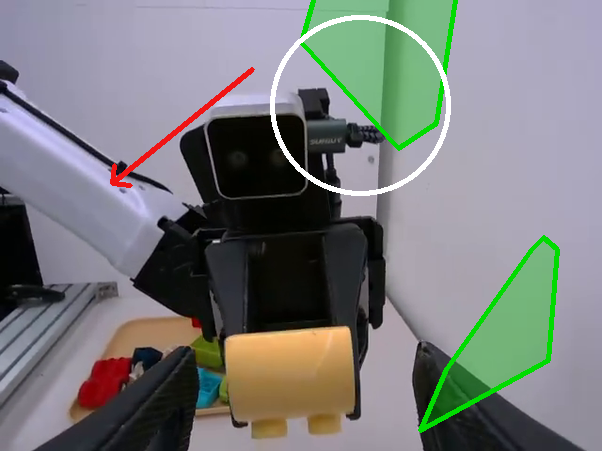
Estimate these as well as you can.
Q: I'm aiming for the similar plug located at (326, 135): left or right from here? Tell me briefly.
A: Easy: right.
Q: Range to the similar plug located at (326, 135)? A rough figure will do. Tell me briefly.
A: Roughly 17 centimetres.
